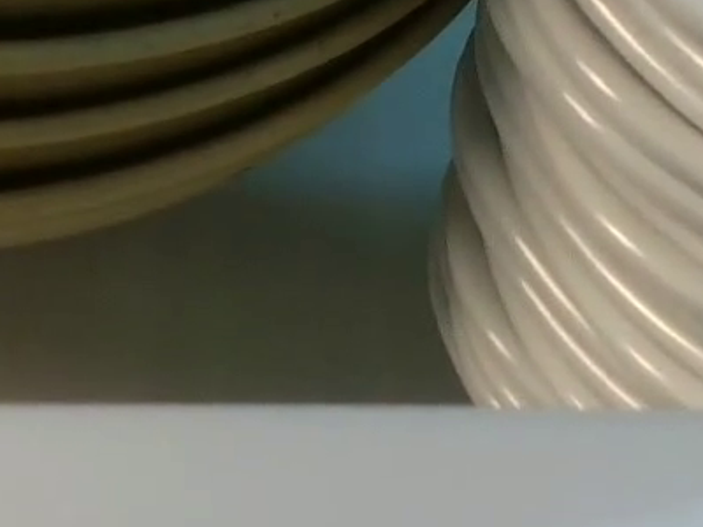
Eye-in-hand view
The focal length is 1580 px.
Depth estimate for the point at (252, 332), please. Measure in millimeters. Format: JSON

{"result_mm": 328}

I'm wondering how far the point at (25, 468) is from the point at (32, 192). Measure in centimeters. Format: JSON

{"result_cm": 10.3}

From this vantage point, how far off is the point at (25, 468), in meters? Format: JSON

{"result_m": 0.140}

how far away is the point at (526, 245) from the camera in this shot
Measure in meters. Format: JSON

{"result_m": 0.238}

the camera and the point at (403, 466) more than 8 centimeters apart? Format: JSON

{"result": true}

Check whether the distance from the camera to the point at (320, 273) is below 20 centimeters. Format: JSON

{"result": false}

